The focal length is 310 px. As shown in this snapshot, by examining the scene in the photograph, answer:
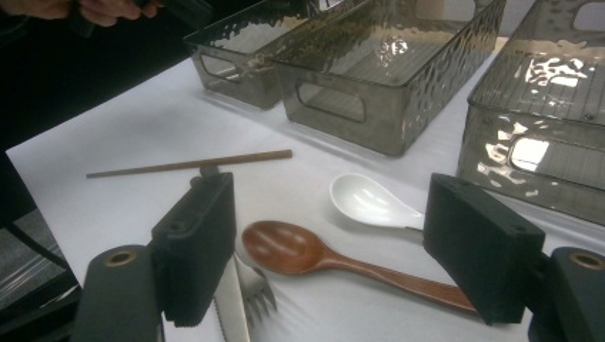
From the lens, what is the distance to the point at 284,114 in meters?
0.386

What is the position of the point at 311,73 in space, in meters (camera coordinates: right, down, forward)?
(0.009, -0.093, 0.293)

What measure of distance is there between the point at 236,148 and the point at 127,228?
135 mm

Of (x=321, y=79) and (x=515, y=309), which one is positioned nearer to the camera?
(x=515, y=309)

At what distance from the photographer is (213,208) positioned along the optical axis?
7.8 centimetres

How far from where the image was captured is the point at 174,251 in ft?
0.217

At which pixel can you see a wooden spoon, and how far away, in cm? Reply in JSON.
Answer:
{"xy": [286, 247], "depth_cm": 22.4}

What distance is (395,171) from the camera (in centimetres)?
28.3

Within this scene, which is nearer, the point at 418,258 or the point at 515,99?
the point at 418,258

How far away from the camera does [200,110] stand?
0.435 metres

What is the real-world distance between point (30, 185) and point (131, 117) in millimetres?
150

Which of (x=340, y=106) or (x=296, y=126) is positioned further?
(x=296, y=126)

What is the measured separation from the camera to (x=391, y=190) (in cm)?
26.9

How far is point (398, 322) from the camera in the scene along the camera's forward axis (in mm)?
191

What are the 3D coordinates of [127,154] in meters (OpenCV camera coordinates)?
(-0.219, -0.021, 0.387)

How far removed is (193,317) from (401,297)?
0.166 metres

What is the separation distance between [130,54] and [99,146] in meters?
0.341

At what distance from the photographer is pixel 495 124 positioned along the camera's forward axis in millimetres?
207
